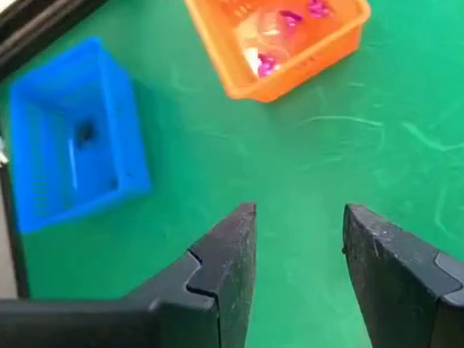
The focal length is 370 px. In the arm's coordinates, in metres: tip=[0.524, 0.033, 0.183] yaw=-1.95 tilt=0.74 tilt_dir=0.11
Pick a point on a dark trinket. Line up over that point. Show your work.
Dark trinket: pixel (83, 130)
Where the gripper would land: (386, 250)
Offset right in the picture ≈ -0.292 m
Offset up in the picture ≈ 0.126 m
Picture right, in the arm's axes = (cos(yaw), sin(yaw)) = (cos(-1.95), sin(-1.95)) = (-0.370, -0.929)
Picture up, in the arm's axes = (-sin(yaw), cos(yaw)) = (0.929, -0.370)
Move = offset right * picture right + offset up * picture up = -0.292 * (-0.370, -0.929) + 0.126 * (0.929, -0.370) = (0.225, 0.225) m
New position = tip + move = (0.524, 0.033) + (0.225, 0.225) = (0.749, 0.258) m
Distance to move = sqrt(0.225^2 + 0.225^2) = 0.318 m
Lined up to begin with (within 0.02 m)? 0.318 >= 0.02, so no
